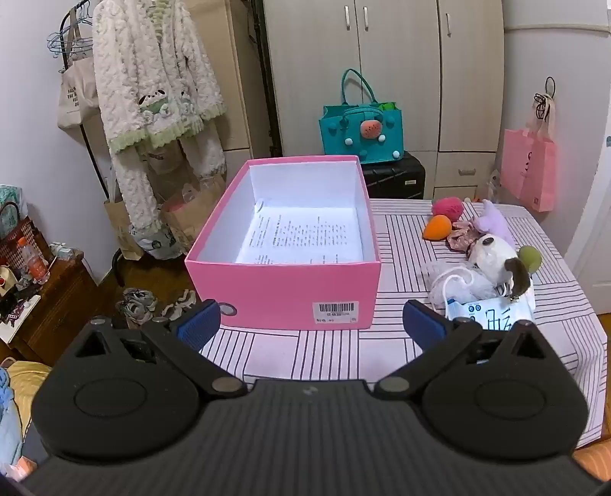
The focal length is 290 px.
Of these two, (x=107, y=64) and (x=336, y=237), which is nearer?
(x=336, y=237)

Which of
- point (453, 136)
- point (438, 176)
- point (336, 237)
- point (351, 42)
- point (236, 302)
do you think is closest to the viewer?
point (236, 302)

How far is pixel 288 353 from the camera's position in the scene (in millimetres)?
308

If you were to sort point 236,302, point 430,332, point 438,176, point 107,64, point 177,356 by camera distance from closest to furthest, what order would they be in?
1. point 177,356
2. point 430,332
3. point 236,302
4. point 107,64
5. point 438,176

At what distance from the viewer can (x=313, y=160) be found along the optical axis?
0.500 metres

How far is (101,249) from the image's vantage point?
48.77 inches

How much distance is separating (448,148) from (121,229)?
1.635m

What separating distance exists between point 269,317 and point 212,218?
0.146 meters

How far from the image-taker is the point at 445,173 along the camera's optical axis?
124.3cm

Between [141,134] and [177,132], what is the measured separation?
0.172m

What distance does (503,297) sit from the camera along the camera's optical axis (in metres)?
0.286

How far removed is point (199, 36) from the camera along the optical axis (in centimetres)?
88.9

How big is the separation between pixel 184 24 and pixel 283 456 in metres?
1.254

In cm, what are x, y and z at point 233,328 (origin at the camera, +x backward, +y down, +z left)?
(-34.1, 11.9, 9.5)

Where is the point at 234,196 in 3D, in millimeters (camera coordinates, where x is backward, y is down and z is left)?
(-442, -62, 117)

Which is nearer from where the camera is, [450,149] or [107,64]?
[107,64]

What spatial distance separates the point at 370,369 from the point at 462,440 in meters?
0.268

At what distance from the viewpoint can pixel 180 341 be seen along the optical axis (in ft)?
0.267

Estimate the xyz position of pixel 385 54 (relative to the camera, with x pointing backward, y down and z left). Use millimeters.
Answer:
(-938, -718, -308)

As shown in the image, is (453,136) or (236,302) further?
(453,136)

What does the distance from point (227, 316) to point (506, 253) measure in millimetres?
364

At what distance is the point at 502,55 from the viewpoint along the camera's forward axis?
866 mm

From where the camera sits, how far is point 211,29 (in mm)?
948
